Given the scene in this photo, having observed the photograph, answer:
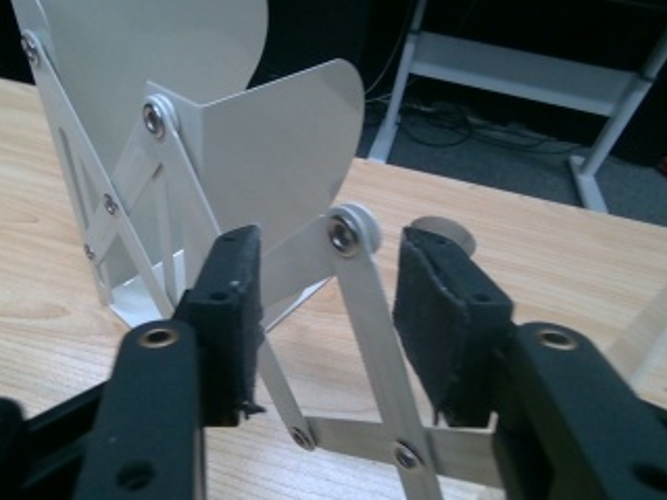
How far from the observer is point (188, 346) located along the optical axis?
0.066 metres

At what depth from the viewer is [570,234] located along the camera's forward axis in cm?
37.0

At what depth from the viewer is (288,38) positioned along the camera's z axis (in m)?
1.581

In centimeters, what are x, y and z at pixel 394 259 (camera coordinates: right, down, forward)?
(4.1, 0.7, 31.7)

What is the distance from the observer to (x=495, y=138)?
1.865 metres

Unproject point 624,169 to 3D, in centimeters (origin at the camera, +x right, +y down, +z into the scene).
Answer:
(108.9, -30.2, 180.0)

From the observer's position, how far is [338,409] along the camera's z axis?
0.229 metres

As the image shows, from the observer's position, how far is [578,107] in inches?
63.24

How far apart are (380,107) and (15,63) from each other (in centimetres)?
121.8

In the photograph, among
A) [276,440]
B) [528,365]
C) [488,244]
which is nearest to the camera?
[528,365]

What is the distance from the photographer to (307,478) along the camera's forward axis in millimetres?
202

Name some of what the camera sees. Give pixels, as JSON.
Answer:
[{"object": "rack strut", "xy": [369, 313]}]

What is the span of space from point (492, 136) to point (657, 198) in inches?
23.53

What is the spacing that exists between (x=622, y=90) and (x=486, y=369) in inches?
70.58

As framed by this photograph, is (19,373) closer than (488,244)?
Yes

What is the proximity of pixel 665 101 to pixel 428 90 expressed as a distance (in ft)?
2.670

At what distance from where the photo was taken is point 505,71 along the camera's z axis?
160.0cm

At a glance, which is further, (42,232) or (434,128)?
(434,128)
